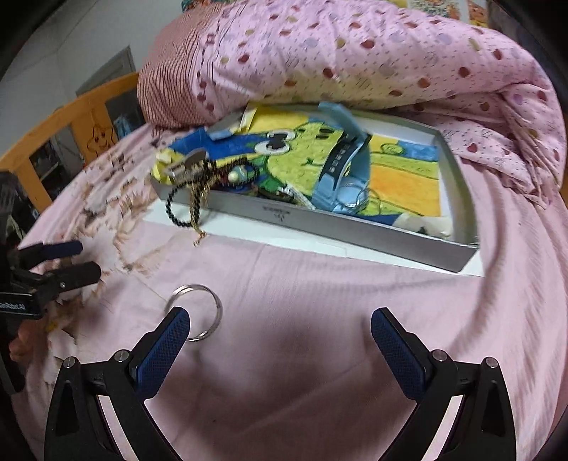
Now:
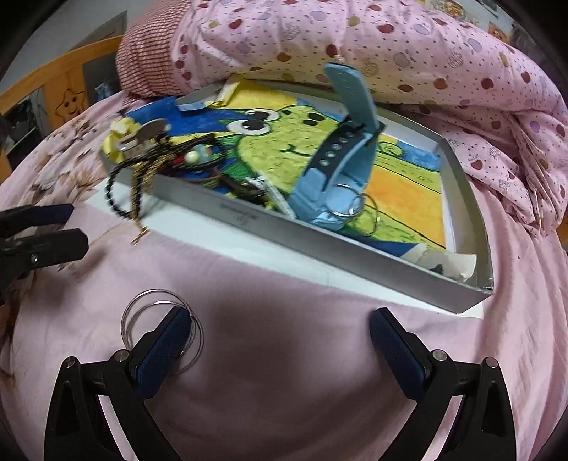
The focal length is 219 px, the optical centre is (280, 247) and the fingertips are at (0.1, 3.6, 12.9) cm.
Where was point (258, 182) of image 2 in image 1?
[287, 190]
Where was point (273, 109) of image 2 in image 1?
[290, 129]
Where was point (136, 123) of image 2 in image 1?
[176, 153]
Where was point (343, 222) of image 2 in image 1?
[353, 211]
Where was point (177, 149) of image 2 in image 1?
[221, 172]
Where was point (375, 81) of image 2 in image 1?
[370, 91]
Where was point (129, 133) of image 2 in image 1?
[173, 162]
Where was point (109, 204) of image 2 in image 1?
[171, 217]
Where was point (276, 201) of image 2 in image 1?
[302, 202]
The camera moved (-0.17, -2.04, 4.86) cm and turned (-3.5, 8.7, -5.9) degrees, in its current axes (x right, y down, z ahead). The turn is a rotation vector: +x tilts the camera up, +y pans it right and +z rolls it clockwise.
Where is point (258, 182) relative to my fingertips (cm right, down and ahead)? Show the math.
In image 1: (287, 190)
Lens distortion: small
Without the rotation = (287, 190) rotated by (3.5, -8.7, 5.9) degrees = (260, 174)
Disparity in y = 174 - 182 = -8 px, too small to triangulate
Depth by eye ≈ 14.9 cm
Right of the camera ≈ -1.5 cm
Down from the camera ≈ -4.6 cm
From the fingertips = (right, down, depth) - fingertips = (-1.5, -4.6, 14.9) - (0.1, 3.6, 12.9) = (-1.6, -8.2, 2.0) cm
If I closed now, would that point be between the fingertips? no
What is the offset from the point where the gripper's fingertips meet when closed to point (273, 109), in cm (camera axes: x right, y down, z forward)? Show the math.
In image 1: (290, 129)
Lens distortion: too large to triangulate
Depth by eye ≈ 26.1 cm
Right of the camera ≈ -1.0 cm
Down from the camera ≈ -19.2 cm
From the fingertips = (right, down, depth) - fingertips = (-1.0, -19.2, 26.1) - (0.1, 3.6, 12.9) = (-1.1, -22.8, 13.2) cm
If I closed now, would that point be between the fingertips? no
